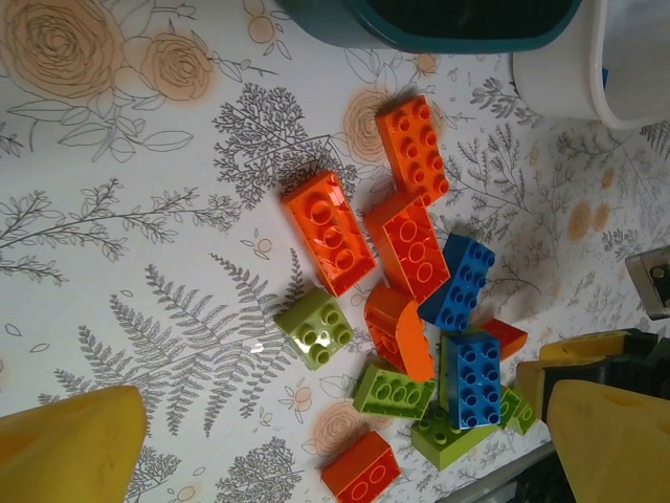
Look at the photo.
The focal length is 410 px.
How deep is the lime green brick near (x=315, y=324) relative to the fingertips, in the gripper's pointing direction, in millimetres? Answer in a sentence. The forward distance from the fingertips along the tool axis to the lime green brick near (x=315, y=324) is 111 mm.
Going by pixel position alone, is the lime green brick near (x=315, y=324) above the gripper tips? Yes.
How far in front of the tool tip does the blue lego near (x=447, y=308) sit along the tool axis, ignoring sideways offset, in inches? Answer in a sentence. Projected onto the approach axis, the distance from the fingertips to the blue lego near (x=447, y=308) comes to 6.4 in.
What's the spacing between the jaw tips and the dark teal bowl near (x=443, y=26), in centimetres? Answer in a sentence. The dark teal bowl near (x=443, y=26) lies roughly 22.4 cm from the fingertips.
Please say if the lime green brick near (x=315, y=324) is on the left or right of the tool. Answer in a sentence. For alignment with the lime green brick near (x=315, y=324), the direction of travel is left.
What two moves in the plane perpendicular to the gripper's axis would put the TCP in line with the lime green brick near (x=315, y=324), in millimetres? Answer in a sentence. To center the lime green brick near (x=315, y=324) on the tool axis, the gripper moves 15 mm left and 58 mm down.
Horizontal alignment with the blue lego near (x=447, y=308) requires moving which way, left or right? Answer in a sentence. To grasp the blue lego near (x=447, y=308), the jaws have to slide right.
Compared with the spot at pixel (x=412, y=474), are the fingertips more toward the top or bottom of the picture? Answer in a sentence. The fingertips are nearer the top of the picture than the spot at pixel (x=412, y=474).
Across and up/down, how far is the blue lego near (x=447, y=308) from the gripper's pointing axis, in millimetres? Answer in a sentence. In the gripper's own frame, pointing the fingers straight at the blue lego near (x=447, y=308) calls for a shift of 71 mm right and 83 mm down.
